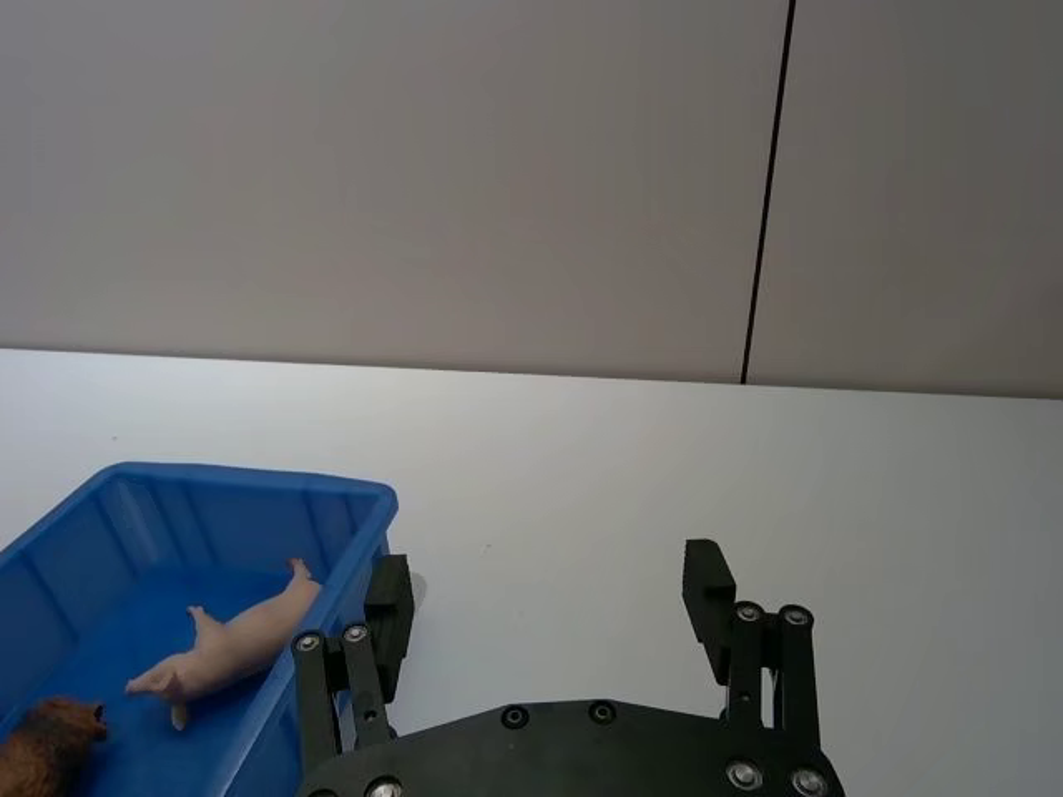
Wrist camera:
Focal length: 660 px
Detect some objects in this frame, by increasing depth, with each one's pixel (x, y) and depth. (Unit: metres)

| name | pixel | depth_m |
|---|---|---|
| brown toy animal | [45, 756] | 0.261 |
| pink toy pig | [221, 655] | 0.306 |
| blue plastic bin | [98, 590] | 0.356 |

